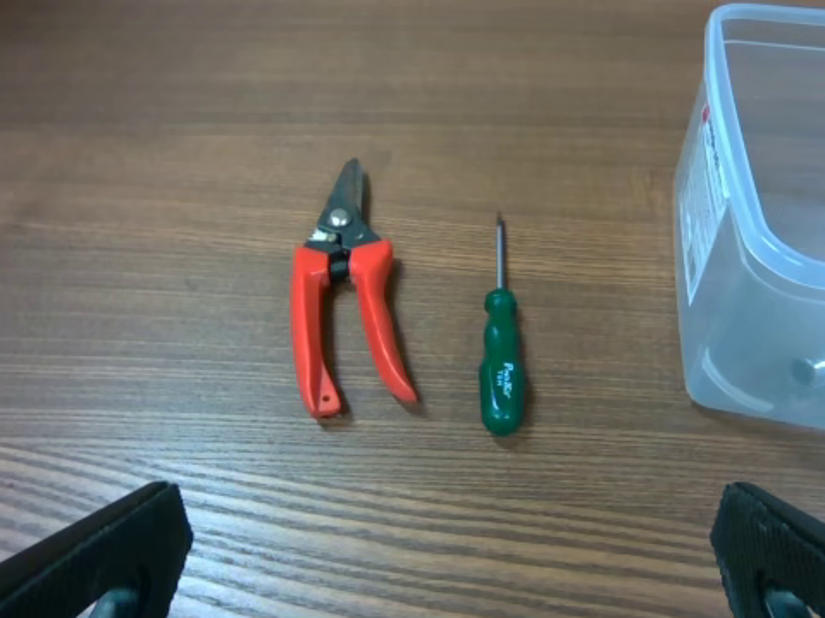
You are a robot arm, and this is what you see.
**Question:** does the tool need to go right to center on the pliers
Return a boolean.
**Answer:** false

**Question:** In a straight line, how far is the screwdriver from the fingertips?
**Answer:** 14.1 centimetres

**Question:** Given the gripper's current pointing direction, how far ahead of the fingertips is the pliers?
**Answer:** 19.9 centimetres

